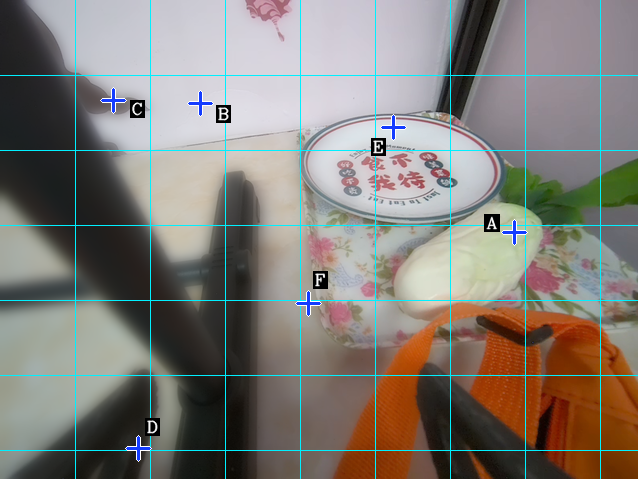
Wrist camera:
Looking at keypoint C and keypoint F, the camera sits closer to keypoint F.
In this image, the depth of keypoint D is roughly 7.8 centimetres.
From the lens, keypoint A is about 22.1 centimetres away.
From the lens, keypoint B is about 41.4 centimetres away.
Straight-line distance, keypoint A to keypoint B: 44.2 centimetres.
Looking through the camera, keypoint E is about 38.1 centimetres away.
